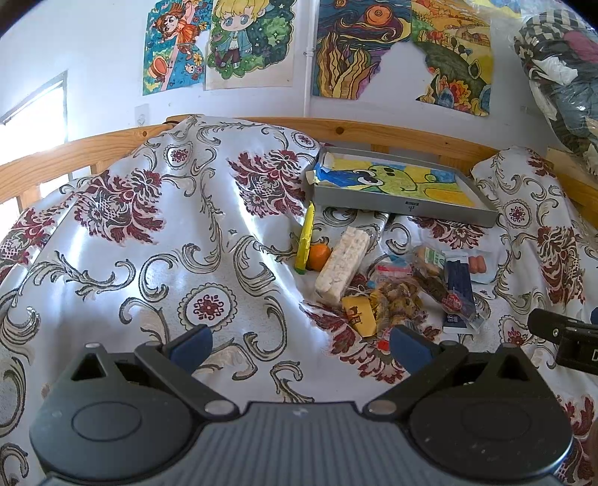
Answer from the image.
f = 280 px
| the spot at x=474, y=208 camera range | 41.4 cm |
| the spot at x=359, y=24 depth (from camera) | 53.9 cm |
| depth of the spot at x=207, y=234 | 37.1 cm |
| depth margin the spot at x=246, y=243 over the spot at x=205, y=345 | 21.3 cm |
